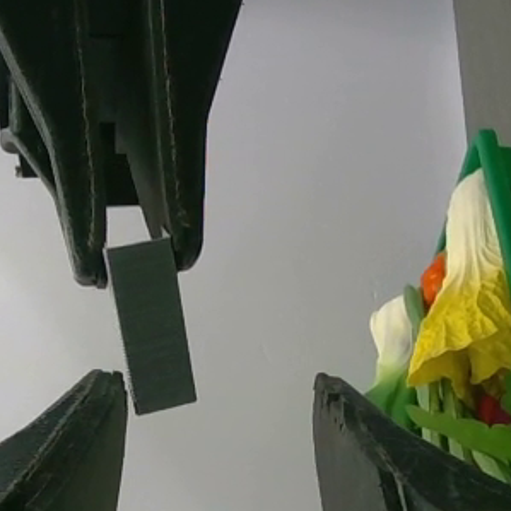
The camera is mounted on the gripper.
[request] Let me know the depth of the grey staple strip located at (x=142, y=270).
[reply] About 4.9 inches from the camera.
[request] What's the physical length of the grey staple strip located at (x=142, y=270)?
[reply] Somewhere around 1.3 inches.
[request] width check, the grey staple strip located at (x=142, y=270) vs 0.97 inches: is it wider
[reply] Nope
